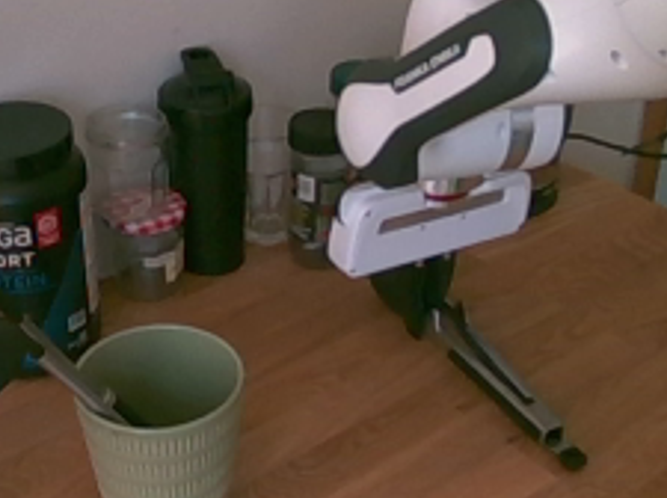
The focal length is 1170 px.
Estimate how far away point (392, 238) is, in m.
1.022
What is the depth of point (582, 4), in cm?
68.0
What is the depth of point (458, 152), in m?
0.862
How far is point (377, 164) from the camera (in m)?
0.860
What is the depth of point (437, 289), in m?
1.091
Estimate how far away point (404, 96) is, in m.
0.816
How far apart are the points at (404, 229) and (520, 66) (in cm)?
33.4
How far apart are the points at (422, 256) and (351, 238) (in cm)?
8.7
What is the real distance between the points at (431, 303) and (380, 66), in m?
0.327
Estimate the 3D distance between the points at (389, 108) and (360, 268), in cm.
22.4
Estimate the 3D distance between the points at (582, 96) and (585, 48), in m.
0.040
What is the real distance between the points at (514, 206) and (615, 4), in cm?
43.1
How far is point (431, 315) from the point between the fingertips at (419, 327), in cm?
1.8
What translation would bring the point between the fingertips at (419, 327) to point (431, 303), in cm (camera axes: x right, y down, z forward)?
0.9, -2.4, -1.4
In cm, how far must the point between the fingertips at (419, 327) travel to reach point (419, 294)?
5.2
